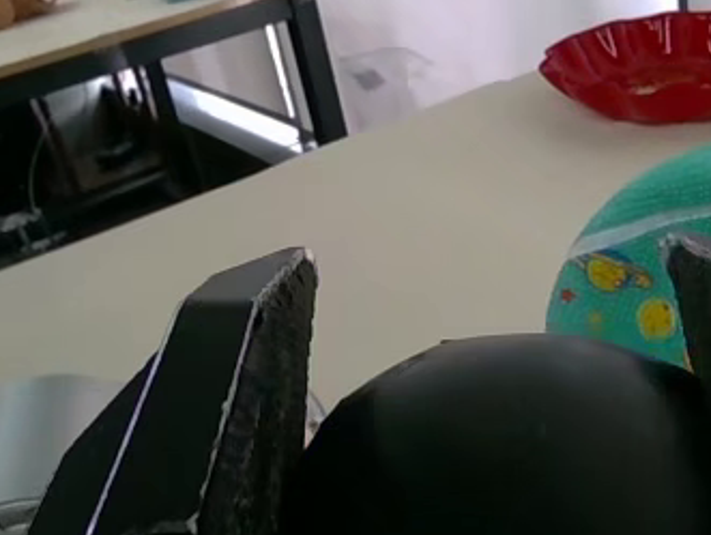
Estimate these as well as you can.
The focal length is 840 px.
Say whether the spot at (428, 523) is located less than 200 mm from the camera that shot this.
Yes.
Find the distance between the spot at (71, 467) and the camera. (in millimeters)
65 mm.
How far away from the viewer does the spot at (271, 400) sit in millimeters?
78 mm.
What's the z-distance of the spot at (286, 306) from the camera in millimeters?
86 mm.
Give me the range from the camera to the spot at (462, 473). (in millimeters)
71 mm.
